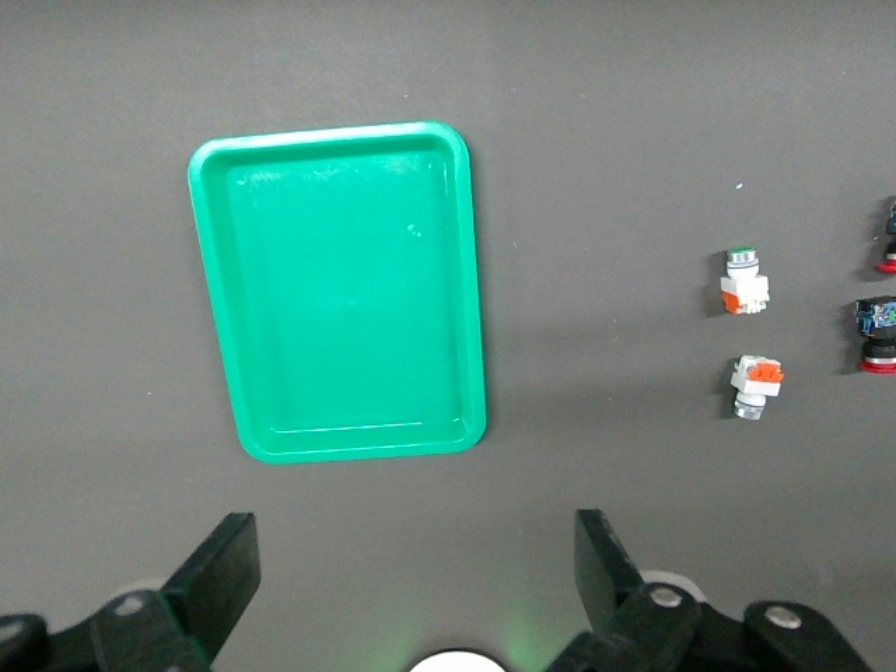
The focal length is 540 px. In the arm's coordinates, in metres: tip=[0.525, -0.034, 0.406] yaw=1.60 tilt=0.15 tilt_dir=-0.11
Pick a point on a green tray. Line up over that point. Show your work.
Green tray: pixel (338, 289)
Where the gripper would land: (450, 309)
Offset right in the picture ≈ -0.115 m
Offset up in the picture ≈ 0.023 m
Picture right, in the arm's axes = (cos(yaw), sin(yaw)) = (cos(1.60), sin(1.60)) = (-0.029, 1.000)
Picture up, in the arm's axes = (-sin(yaw), cos(yaw)) = (-1.000, -0.029)
Move = offset right × picture right + offset up × picture up = -0.115 × (-0.029, 1.000) + 0.023 × (-1.000, -0.029) = (-0.020, -0.116) m
Goal = tip + move = (0.525, -0.034) + (-0.020, -0.116) = (0.505, -0.150) m
Length of the move = √((-0.020)² + (-0.116)²) = 0.118 m
Lined up before the move (within 0.02 m)? 0.118 ≥ 0.02, so no
